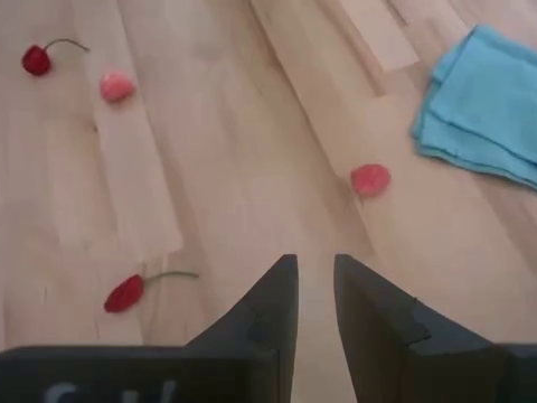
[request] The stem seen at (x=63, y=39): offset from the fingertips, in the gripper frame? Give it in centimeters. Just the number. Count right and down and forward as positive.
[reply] [-24.2, -8.4, 31.2]
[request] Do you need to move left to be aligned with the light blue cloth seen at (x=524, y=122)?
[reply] nope
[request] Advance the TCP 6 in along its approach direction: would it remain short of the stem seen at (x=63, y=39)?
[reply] yep
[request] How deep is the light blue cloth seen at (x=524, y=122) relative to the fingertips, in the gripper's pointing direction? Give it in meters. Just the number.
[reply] 0.235
